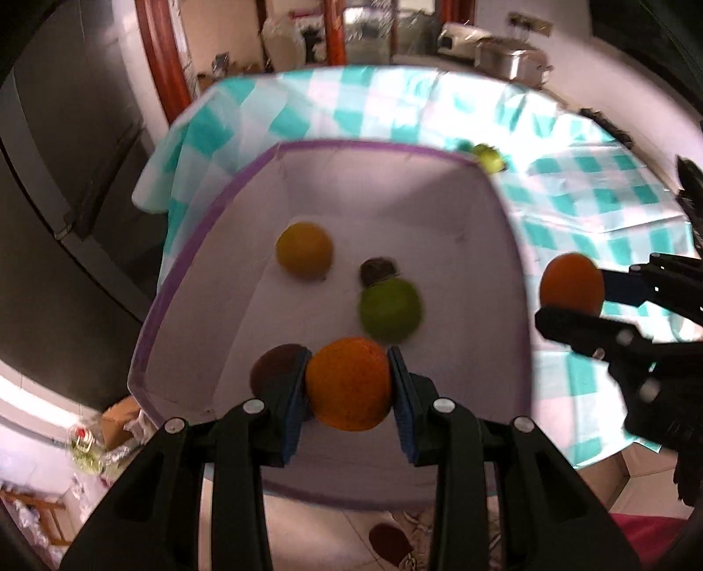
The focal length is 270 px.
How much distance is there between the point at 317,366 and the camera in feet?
0.308

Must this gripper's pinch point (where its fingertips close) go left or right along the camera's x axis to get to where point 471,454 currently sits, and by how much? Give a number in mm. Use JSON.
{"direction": "right", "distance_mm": 30}

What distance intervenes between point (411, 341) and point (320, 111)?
0.404m

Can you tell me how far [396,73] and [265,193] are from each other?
1.189 ft

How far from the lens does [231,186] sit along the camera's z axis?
24.0 cm

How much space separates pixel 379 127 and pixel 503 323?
0.437 meters

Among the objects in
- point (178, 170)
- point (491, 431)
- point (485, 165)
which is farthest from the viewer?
point (485, 165)

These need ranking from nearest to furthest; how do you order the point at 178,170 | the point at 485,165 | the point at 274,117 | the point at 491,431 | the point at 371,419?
the point at 491,431 → the point at 371,419 → the point at 178,170 → the point at 274,117 → the point at 485,165

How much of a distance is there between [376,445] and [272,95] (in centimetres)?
44.2

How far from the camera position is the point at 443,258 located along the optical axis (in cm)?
32.0

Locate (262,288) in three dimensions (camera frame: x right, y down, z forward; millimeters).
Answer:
(-102, -1, 303)

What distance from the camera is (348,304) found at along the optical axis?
289mm

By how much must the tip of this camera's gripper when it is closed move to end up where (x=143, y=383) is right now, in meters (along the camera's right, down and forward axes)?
(-0.141, 0.030, 0.006)

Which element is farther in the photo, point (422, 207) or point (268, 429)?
point (422, 207)

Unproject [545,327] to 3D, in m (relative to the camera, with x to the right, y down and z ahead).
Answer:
(0.088, 0.017, 0.098)

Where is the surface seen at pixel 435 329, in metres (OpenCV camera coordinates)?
(0.088, 0.042, 0.268)

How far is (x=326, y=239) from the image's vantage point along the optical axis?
28.5 cm

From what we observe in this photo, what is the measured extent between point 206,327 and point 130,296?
1.256ft

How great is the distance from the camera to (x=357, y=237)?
343 millimetres

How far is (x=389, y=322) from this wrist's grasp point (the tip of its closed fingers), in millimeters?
106

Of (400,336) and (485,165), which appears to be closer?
(400,336)

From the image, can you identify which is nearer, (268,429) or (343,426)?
(268,429)

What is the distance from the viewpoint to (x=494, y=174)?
44.7cm

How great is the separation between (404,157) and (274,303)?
22.3cm

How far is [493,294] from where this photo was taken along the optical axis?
20.8cm

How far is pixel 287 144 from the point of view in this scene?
0.284 meters

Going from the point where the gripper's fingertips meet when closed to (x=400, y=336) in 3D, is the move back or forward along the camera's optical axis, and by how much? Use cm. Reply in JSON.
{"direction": "forward", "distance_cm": 11.1}
